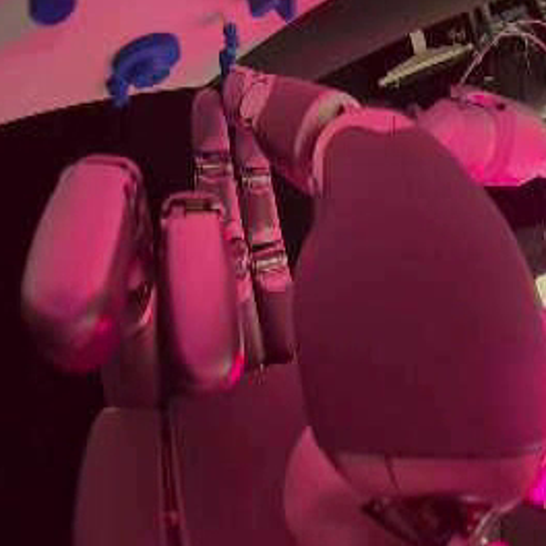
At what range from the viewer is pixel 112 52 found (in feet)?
0.57

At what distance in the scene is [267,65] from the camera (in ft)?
1.26

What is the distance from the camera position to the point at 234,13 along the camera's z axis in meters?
0.20

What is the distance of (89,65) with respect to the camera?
17.1cm

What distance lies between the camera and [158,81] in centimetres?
21.4

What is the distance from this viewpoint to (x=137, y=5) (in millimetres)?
135

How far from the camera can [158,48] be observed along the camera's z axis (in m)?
0.18

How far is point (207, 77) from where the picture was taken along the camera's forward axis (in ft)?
1.06

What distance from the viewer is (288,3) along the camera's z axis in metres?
0.18
